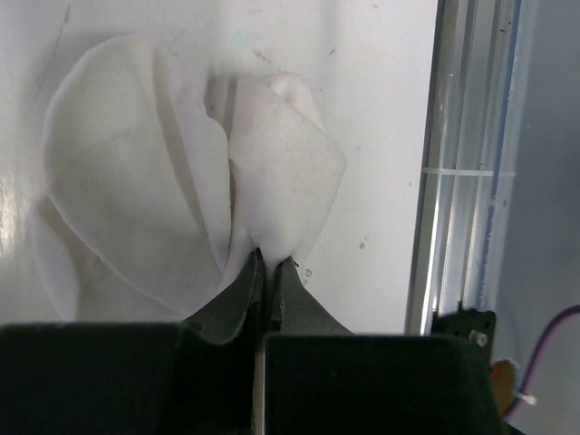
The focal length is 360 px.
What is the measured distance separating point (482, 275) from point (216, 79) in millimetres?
239

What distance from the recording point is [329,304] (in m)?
0.20

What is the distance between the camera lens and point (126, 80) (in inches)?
4.73

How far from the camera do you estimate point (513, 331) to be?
31.6 centimetres

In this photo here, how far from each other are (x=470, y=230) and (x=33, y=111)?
262 mm

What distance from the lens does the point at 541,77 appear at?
27.8 centimetres

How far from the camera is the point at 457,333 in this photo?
25.3 cm

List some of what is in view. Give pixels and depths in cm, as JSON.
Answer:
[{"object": "sock", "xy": [276, 171], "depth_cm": 12.9}]

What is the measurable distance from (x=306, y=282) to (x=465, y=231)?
13.7 centimetres

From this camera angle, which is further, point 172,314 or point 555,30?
point 555,30

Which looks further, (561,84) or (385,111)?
(561,84)

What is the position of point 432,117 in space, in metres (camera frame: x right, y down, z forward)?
(0.091, -0.065, 0.222)

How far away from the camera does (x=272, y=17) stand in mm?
155

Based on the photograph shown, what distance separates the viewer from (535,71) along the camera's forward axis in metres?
0.27

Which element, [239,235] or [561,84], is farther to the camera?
[561,84]

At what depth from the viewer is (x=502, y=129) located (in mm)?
259

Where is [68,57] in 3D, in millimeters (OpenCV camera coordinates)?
(-74, -55, 119)
